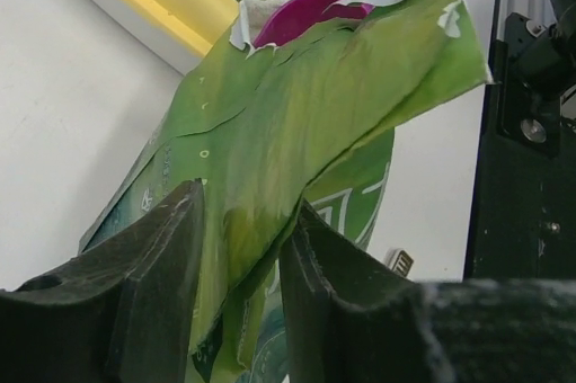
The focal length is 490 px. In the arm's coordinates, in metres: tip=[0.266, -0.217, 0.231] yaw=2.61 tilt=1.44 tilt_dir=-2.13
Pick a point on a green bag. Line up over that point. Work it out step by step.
Green bag: at (284, 115)
Going straight down, the gripper lands at: (238, 194)
Error right in the picture ≈ 0.010 m
Error up in the picture ≈ 0.021 m
Picture right, in the arm's axes = (cos(yaw), sin(yaw)) = (cos(2.61), sin(2.61)) = (-0.862, 0.507)
Picture up, in the arm's axes = (-sin(yaw), cos(yaw)) = (-0.507, -0.862)
Move = error right × picture right + error up × picture up = 0.010 × (-0.862, 0.507) + 0.021 × (-0.507, -0.862) = (-0.019, -0.013) m
Goal = tip + move = (0.266, -0.217) + (-0.019, -0.013) = (0.247, -0.230) m
Distance to move = √((-0.019)² + (-0.013)²) = 0.023 m
Lined up to begin with (within 0.02 m)? 0.023 ≥ 0.02, so no
